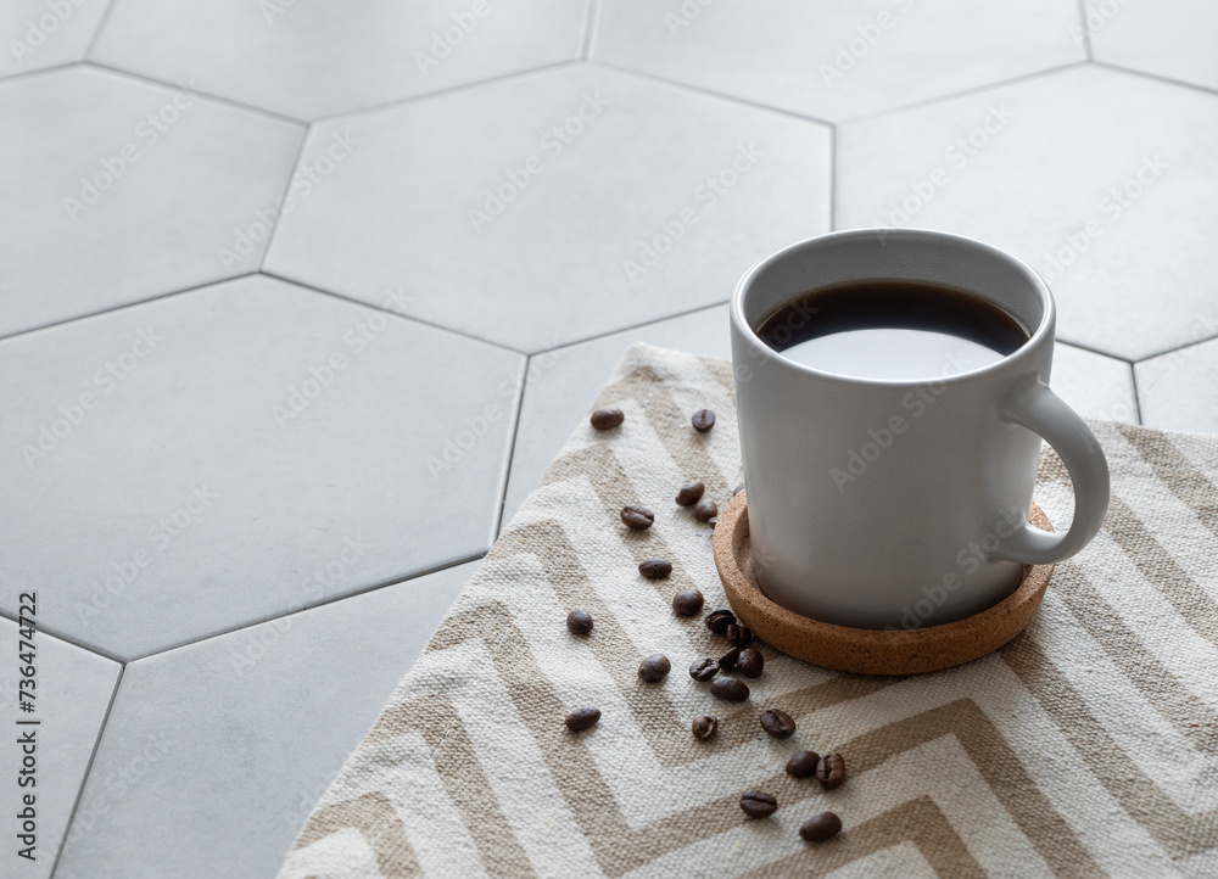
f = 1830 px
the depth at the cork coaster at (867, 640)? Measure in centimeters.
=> 48.5 centimeters
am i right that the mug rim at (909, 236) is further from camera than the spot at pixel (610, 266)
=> nope
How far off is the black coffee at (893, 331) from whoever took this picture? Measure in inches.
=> 19.3 inches
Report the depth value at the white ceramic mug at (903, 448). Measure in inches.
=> 17.8 inches
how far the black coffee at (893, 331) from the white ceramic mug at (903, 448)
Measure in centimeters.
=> 4.9 centimeters
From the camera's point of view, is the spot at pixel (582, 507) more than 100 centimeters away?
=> nope
